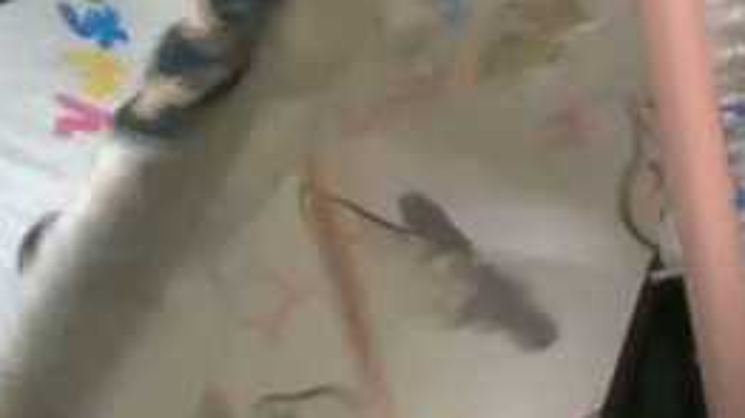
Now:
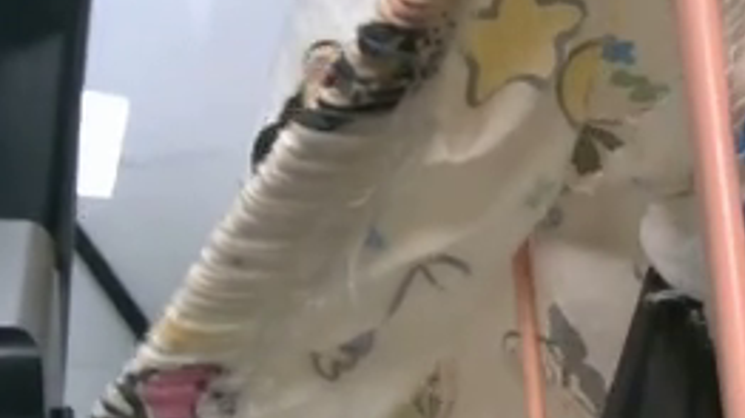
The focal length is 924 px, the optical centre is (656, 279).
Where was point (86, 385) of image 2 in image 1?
hidden
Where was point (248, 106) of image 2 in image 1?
hidden
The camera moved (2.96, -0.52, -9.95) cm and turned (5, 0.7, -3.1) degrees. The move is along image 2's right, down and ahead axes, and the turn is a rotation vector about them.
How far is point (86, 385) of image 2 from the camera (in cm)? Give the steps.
Match in image 1: hidden, so can't triangulate
Depth ≈ 102.2 cm
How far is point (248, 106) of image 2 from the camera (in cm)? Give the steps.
Match in image 1: hidden, so can't triangulate
Depth ≈ 130.0 cm
